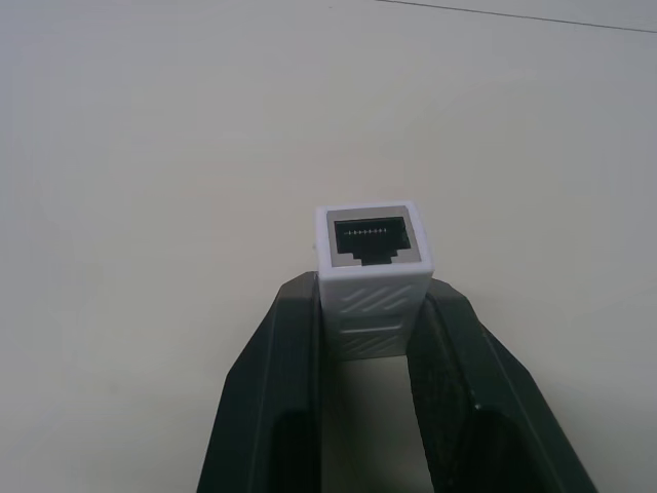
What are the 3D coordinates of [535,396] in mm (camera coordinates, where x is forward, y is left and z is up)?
(60, -31, -22)

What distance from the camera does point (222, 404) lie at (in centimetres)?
6.0

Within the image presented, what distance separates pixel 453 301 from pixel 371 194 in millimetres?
62

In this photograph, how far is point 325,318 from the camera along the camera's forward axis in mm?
81

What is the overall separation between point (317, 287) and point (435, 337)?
1.03 inches

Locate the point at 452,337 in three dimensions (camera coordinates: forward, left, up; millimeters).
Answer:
(67, -20, -15)

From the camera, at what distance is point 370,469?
3.09 inches

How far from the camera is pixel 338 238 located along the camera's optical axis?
0.258 ft

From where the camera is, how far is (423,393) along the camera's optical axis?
0.076 meters

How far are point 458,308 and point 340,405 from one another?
0.034 metres

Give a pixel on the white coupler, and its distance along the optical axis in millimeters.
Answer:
(372, 268), 74 millimeters

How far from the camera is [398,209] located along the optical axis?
8.2 centimetres

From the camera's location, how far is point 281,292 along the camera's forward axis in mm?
80

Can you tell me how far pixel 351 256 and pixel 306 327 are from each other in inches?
0.63

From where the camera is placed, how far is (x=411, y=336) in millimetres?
86
